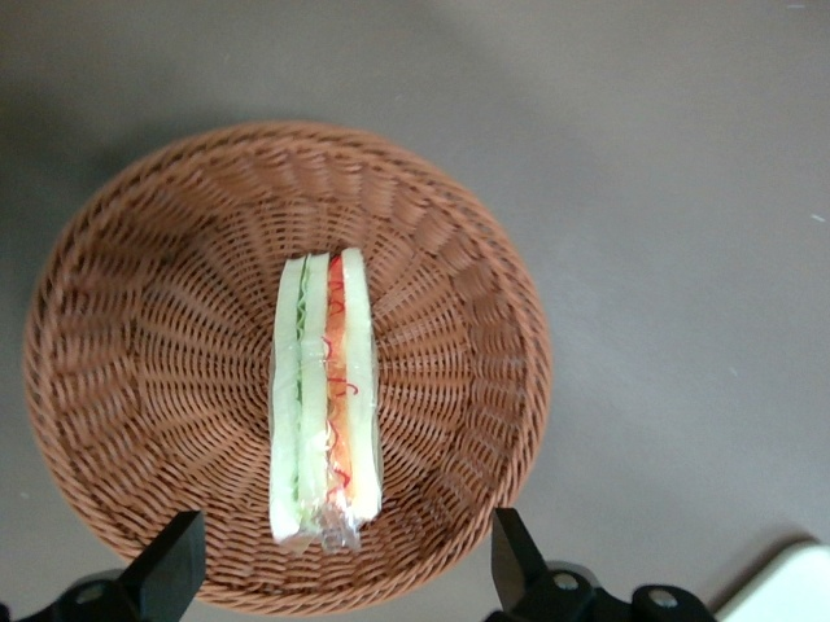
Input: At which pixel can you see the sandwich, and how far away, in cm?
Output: [326, 389], 24.9 cm
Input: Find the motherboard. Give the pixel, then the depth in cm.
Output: I can't tell, because I don't see any motherboard.
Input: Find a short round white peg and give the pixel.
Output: I can't tell, because I don't see any short round white peg.
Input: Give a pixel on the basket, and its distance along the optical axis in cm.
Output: [131, 364], 31.3 cm
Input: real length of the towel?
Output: I can't find the towel in this picture.
